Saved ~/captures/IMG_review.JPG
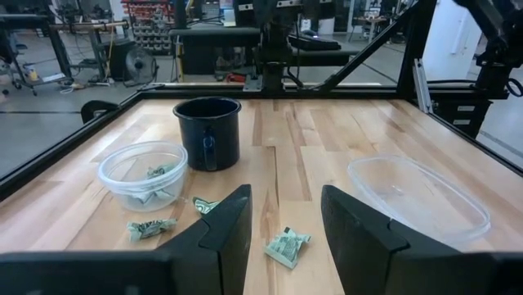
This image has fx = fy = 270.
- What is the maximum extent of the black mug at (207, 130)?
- Looks like 12.7 cm.
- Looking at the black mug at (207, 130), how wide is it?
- Looks like 8.6 cm.
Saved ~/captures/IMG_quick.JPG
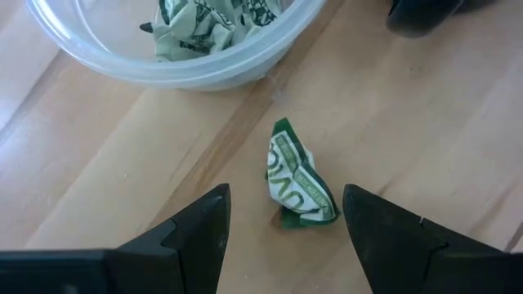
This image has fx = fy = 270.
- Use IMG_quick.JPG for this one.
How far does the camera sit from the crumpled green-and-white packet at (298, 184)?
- 11.9 cm from the camera.
